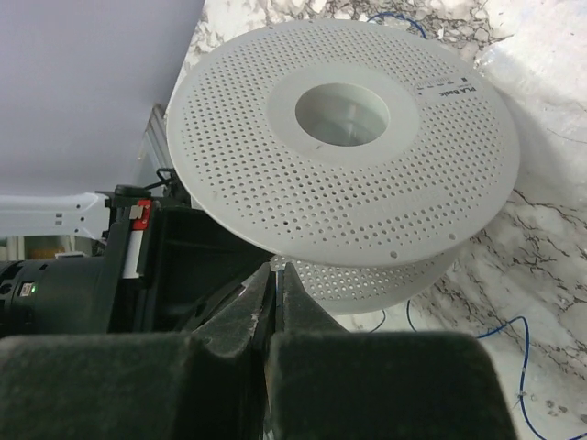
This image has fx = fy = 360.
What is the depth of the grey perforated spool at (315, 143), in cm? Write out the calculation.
Actual span ≈ 18.5 cm
Opposite edges: (169, 143), (516, 143)
Span in pixels = 516 - 169 = 347 px
Distance from the camera = focal length × actual span / span in pixels = 360 × 18.5 / 347 = 19.2 cm
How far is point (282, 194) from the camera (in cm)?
16.9
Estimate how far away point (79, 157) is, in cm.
79.1
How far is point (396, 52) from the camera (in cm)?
23.1
